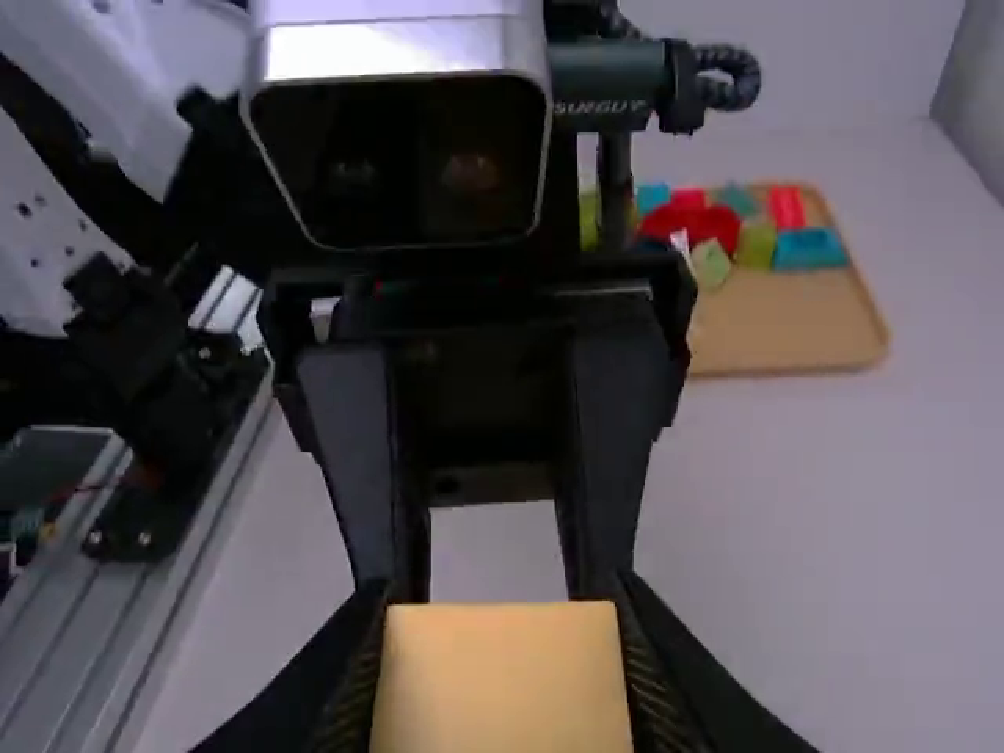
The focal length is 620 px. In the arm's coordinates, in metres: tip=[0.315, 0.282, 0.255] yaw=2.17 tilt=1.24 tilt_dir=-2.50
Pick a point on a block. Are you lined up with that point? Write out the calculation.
Block: pixel (502, 683)
Going straight down, the gripper lands at: (508, 609)
Offset right in the image ~ 0.000 m
Offset up in the image ~ -0.012 m
Image right, in the arm's axes = (cos(yaw), sin(yaw)) = (cos(2.17), sin(2.17)) = (-0.564, 0.826)
Image up, in the arm's axes = (-sin(yaw), cos(yaw)) = (-0.826, -0.564)
Move = offset right * image right + offset up * image up = 0.000 * (-0.564, 0.826) + (-0.012) * (-0.826, -0.564) = (0.010, 0.007) m
Goal = tip + move = (0.315, 0.282) + (0.010, 0.007) = (0.325, 0.289) m
Length of the move = sqrt(0.010**2 + 0.007**2) = 0.012 m
Lined up (within 0.02 m)? 0.012 < 0.02, so yes
